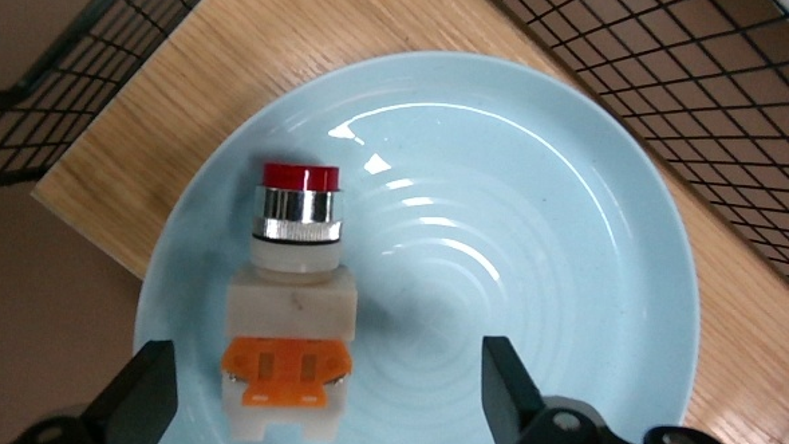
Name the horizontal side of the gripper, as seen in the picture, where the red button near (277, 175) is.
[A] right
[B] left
[B]
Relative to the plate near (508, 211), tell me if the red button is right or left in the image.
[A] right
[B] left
[B]
